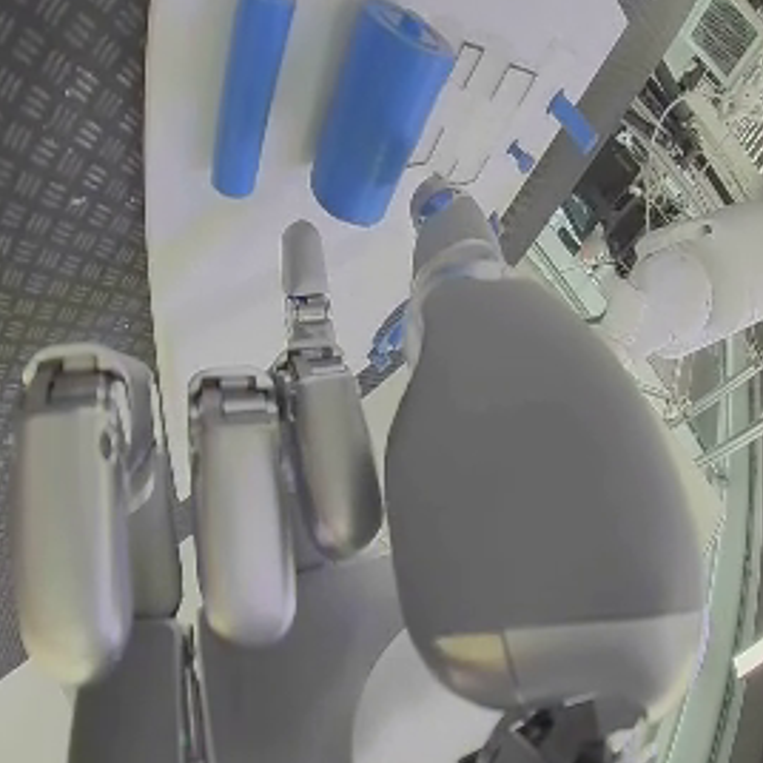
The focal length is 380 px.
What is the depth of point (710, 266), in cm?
32.2
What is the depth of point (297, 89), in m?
0.117
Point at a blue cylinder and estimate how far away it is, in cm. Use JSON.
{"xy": [394, 66], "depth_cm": 10.4}
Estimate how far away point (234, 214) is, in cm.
13.8
